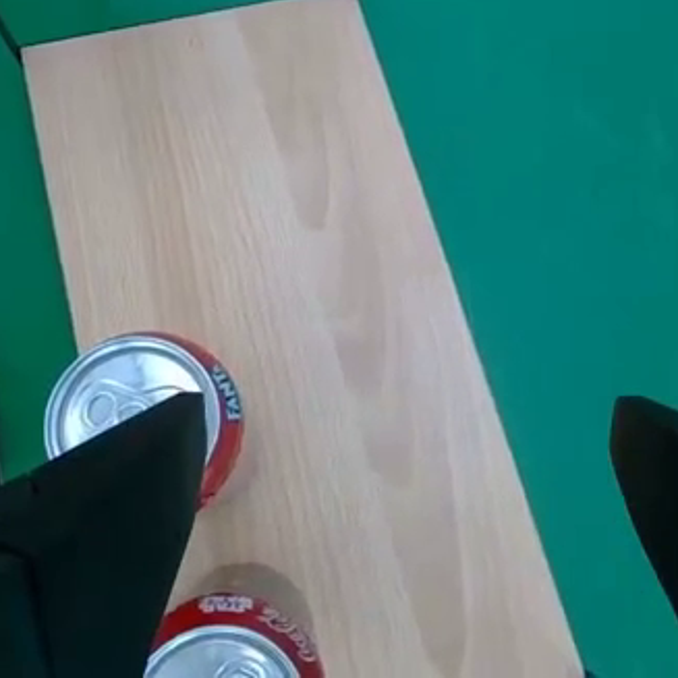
Do you disagree or agree: the gripper isn't to the right of the silver lid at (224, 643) in the wrist camera image. -> disagree
In standard image coordinates, is the x value of the silver lid less than half the image width? -> yes
